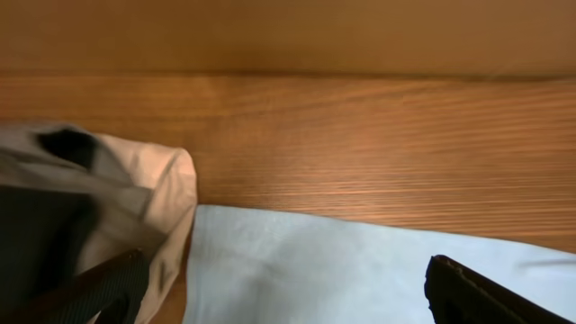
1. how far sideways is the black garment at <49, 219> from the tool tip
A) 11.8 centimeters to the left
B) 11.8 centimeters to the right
A
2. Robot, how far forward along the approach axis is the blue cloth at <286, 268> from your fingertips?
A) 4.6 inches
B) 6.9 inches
A
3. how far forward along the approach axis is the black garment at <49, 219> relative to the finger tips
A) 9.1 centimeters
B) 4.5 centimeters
B
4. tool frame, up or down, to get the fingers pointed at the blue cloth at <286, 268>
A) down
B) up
A
